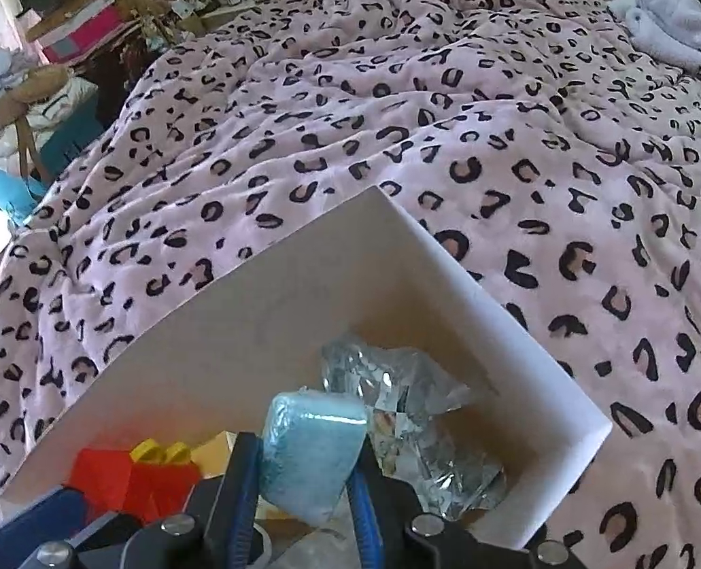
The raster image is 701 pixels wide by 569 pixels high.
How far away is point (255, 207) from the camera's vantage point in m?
0.438

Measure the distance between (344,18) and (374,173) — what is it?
1.543 feet

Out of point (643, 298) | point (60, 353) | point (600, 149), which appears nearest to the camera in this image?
point (643, 298)

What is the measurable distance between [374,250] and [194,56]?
30.81 inches

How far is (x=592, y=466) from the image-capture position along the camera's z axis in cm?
23.5

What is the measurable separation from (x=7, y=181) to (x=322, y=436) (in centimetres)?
117.7

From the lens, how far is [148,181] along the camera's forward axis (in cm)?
51.7

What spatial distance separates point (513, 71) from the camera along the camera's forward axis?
0.477 metres

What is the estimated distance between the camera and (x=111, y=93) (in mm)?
1046

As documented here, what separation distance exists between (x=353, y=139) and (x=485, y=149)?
15.9 cm

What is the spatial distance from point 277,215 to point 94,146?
497mm

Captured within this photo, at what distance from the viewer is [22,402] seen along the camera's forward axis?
1.158 feet

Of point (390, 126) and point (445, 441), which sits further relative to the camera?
point (390, 126)

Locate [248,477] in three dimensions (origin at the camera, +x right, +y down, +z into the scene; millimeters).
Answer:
(-24, 47, 92)

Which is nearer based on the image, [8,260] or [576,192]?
[576,192]

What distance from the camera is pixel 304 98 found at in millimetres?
581

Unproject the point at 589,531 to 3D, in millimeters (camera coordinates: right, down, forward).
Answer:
(168, 157, 212)

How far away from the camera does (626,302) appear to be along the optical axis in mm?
305

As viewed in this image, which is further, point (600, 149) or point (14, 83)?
point (14, 83)

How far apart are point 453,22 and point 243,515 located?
2.740ft

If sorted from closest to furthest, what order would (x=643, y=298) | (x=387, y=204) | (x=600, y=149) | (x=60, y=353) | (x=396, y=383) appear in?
(x=387, y=204) < (x=396, y=383) < (x=643, y=298) < (x=60, y=353) < (x=600, y=149)

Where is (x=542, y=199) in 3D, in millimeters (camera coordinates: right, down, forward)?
(191, -87, 379)

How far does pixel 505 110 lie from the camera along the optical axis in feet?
1.439
